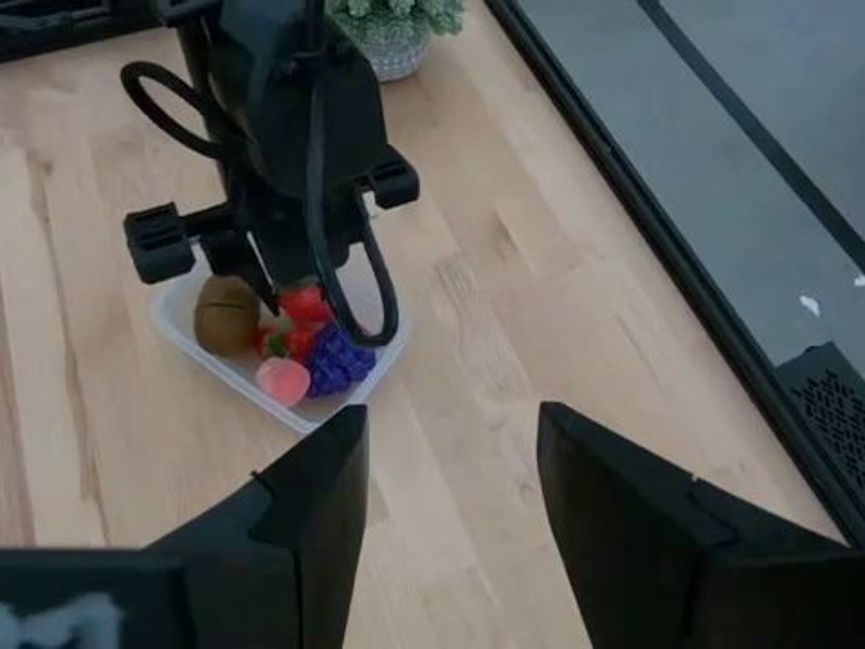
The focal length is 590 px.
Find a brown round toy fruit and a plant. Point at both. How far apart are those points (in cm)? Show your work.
Brown round toy fruit: pixel (226, 314), depth ≈ 42.5 cm
Plant: pixel (382, 26), depth ≈ 50.1 cm
Difference in the image plane ≈ 27.5 cm
Depth difference = 50.1 − 42.5 = 7.6 cm
Total distance = √(difference in the image plane² + depth difference²) = √(27.5² + 7.6²) = 28.5 cm
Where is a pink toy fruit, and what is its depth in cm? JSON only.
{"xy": [282, 375], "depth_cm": 40.8}
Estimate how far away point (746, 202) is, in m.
1.614
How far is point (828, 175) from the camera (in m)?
1.667
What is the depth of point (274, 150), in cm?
24.5
